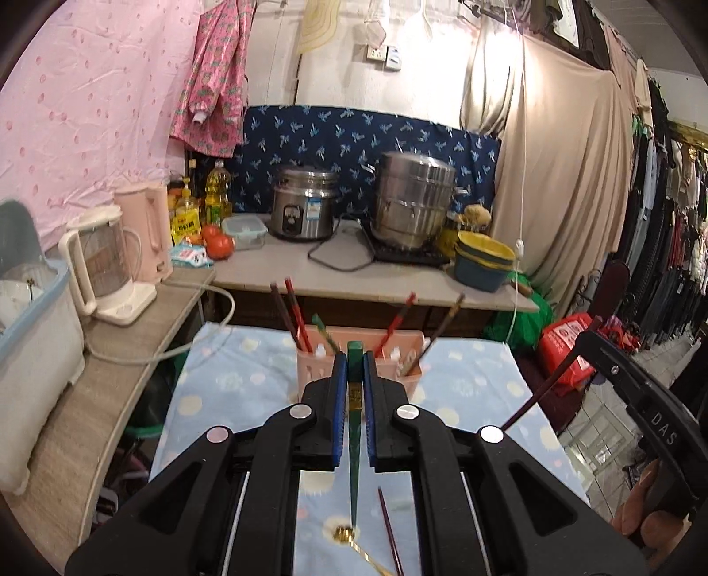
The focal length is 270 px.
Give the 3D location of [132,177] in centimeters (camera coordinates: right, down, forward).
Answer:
(-75.1, -37.4, 63.6)

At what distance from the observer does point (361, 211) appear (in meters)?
1.251

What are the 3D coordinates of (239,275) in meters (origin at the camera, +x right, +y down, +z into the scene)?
(-0.320, -0.034, 0.709)

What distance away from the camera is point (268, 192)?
1154mm

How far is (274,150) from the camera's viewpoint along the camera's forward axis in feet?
3.395

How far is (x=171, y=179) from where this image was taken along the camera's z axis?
2.740 feet

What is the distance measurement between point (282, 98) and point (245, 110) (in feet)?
0.644

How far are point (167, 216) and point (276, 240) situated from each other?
497 mm

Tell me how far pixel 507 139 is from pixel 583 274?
30.05 inches

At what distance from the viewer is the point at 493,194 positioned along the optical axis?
1.084 meters

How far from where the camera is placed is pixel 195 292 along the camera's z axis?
0.557 metres

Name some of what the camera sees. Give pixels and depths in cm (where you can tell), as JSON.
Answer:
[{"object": "gold utensil", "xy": [350, 539]}, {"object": "rice cooker", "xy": [303, 204], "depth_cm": 88.2}, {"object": "pale blue cloth", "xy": [248, 377], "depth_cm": 45.7}, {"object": "green chopstick", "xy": [354, 443]}, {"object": "pink utensil holder", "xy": [405, 355], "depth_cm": 42.7}, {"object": "steel steamer pot", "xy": [414, 200], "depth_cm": 81.7}]

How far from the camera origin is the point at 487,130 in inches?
40.77

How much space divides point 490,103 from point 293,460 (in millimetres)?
1414

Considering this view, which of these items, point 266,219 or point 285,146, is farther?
point 266,219

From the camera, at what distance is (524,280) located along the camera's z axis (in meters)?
1.137

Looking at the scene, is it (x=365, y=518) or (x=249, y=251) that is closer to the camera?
(x=365, y=518)

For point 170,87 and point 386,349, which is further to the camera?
point 170,87
